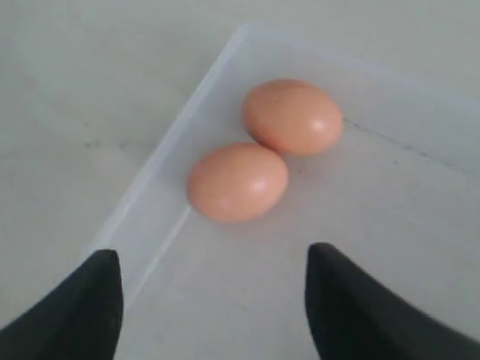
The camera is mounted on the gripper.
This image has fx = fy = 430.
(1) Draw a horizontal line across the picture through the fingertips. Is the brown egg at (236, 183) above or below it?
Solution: above
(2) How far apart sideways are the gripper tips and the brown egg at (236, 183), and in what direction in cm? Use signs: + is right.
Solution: 1.6
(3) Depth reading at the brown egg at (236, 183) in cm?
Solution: 22.9
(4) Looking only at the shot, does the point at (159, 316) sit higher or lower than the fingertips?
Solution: lower
